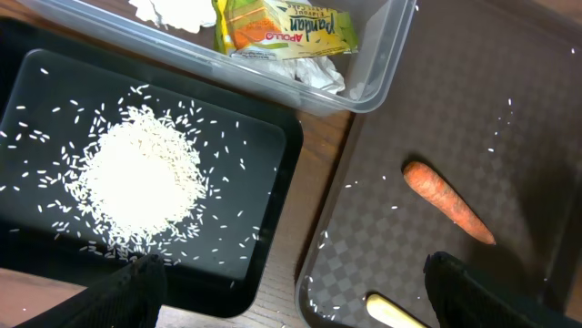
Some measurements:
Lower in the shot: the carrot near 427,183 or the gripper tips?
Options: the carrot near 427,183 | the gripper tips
the gripper tips
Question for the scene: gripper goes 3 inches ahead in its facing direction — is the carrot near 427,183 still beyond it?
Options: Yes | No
Yes
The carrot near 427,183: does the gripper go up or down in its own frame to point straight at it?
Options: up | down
down
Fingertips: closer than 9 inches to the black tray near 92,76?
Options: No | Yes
No
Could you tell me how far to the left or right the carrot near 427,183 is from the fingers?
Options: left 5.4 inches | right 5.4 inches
right 5.4 inches
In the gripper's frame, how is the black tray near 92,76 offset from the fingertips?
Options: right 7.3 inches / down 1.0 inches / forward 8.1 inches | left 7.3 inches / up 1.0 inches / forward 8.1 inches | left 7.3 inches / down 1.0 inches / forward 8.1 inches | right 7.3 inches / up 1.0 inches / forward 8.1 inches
left 7.3 inches / up 1.0 inches / forward 8.1 inches
